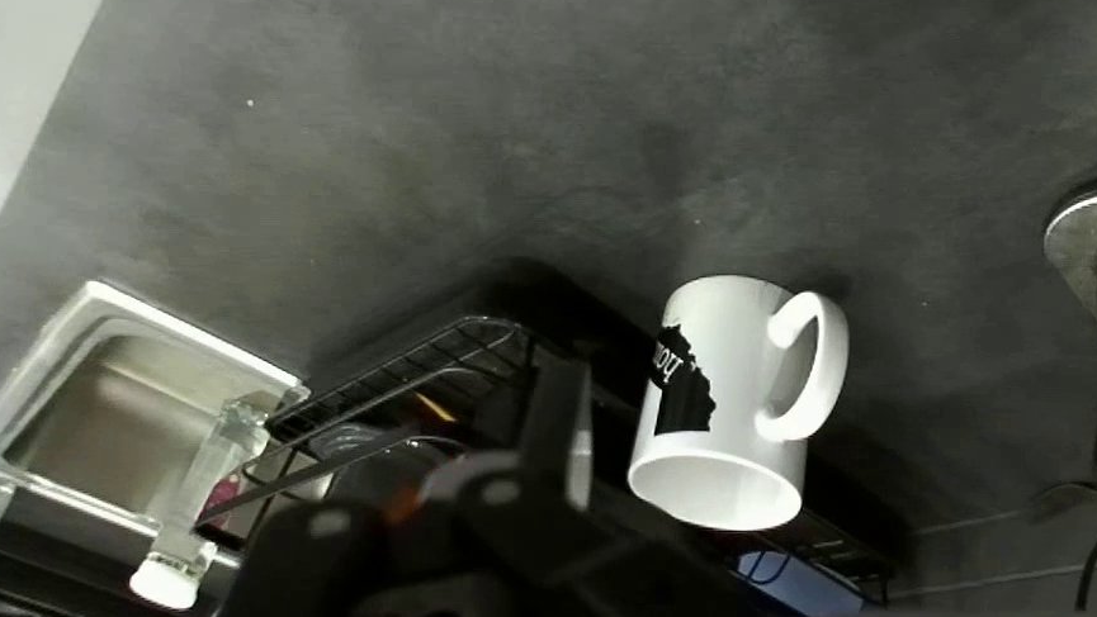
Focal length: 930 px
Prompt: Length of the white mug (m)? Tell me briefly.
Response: Judging from the image, the white mug is about 0.133 metres long.

